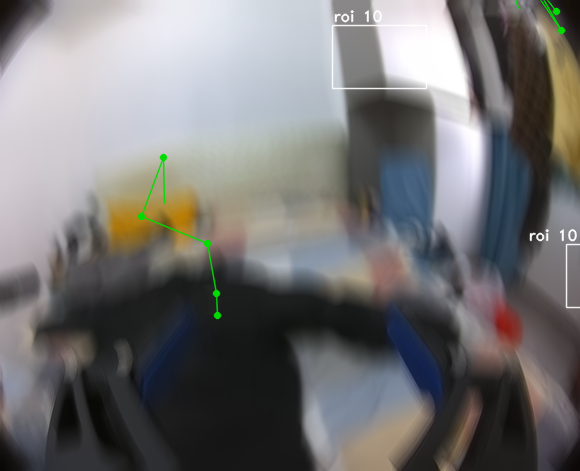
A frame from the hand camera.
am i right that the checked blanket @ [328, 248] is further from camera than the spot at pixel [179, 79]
no
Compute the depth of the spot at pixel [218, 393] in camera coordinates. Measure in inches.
12.1 inches
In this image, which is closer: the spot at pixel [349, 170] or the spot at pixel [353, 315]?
the spot at pixel [353, 315]
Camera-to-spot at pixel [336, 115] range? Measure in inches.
53.4 inches
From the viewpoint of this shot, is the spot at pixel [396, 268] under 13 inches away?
no
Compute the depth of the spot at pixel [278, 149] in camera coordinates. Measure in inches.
51.0 inches
